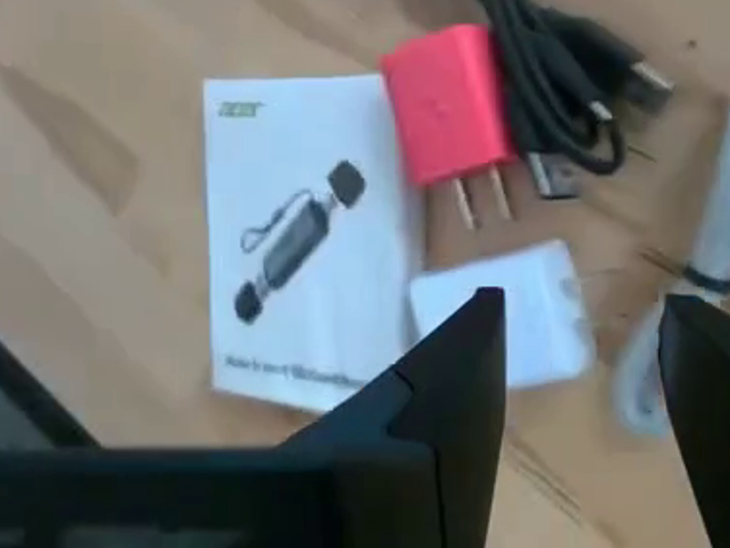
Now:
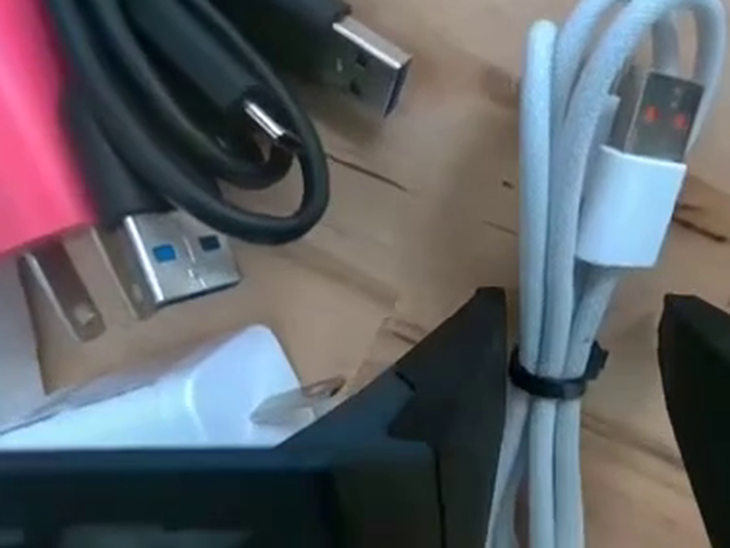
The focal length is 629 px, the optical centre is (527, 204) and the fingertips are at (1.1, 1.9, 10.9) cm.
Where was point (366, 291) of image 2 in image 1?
[627, 226]
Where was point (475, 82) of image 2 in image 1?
[710, 102]
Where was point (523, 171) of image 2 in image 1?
[722, 158]
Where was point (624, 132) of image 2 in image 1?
out of view
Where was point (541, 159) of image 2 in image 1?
out of view
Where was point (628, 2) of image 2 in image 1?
out of view
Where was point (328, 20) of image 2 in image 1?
[629, 63]
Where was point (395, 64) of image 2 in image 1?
[672, 86]
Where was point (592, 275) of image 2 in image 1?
out of view
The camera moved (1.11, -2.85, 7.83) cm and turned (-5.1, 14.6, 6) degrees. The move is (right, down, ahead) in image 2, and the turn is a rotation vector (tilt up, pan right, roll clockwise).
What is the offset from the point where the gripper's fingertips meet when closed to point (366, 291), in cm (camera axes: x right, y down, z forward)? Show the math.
In image 1: (627, 226)
Lens distortion: small
Corrected for the turn = (627, 226) rotated by (5.1, -14.6, -6) degrees = (465, 168)
Parallax in y = 168 − 291 = -123 px
Pixels from centre = 168 − 204 = -36 px
Depth = (focal length × move down − pixels from centre × move ahead) ÷ parallax = (629 × (-2.85) − (-36) × 7.83) ÷ (-123) = (-1792.65 − (-281.88)) ÷ (-123) = -1510.77 ÷ (-123) = 12.3 cm
Right of the camera = (x − centre x) × depth ÷ focal length = (366 − 527) × 12.3 ÷ 629 = -3.1 cm
Down from the camera = (y − centre y) × depth ÷ focal length = (291 − 204) × 12.3 ÷ 629 = 1.7 cm
From the fingertips = (right, down, depth) − fingertips = (-3.1, 1.7, 12.3) − (1.1, 1.9, 10.9) = (-4.2, -0.2, 1.4) cm
Would the fingertips close on that exact spot? maybe
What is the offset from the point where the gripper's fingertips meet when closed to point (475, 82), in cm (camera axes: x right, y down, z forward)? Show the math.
In image 1: (710, 102)
Lens distortion: small
Corrected for the turn = (710, 102) rotated by (5.1, -14.6, -6) degrees = (533, 38)
Parallax in x = 533 − 475 = 58 px
Pixels from centre = 533 − 527 = 6 px
Depth = (focal length × move right − pixels from centre × move ahead) ÷ parallax = (629 × 1.11 − 6 × 7.83) ÷ 58 = (698.19 − 46.98) ÷ 58 = 651.21 ÷ 58 = 11.2 cm
Right of the camera = (x − centre x) × depth ÷ focal length = (475 − 527) × 11.2 ÷ 629 = -0.9 cm
Down from the camera = (y − centre y) × depth ÷ focal length = (82 − 204) × 11.2 ÷ 629 = -2.2 cm
From the fingertips = (right, down, depth) − fingertips = (-0.9, -2.2, 11.2) − (1.1, 1.9, 10.9) = (-2.0, -4.1, 0.3) cm
Would the fingertips close on that exact spot? no
